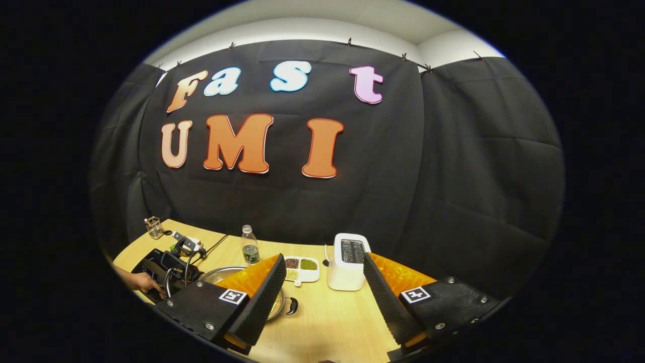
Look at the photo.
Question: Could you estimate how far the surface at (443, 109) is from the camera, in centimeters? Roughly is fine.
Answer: It's 61 centimeters away.

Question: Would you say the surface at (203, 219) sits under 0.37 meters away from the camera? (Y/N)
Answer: N

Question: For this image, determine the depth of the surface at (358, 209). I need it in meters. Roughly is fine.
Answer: Its depth is about 0.90 meters.

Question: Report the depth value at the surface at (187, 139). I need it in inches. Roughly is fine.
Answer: 25 inches from the camera.

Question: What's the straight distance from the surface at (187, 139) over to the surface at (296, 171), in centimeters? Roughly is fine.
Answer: Around 67 centimeters.

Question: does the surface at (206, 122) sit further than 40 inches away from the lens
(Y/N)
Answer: N

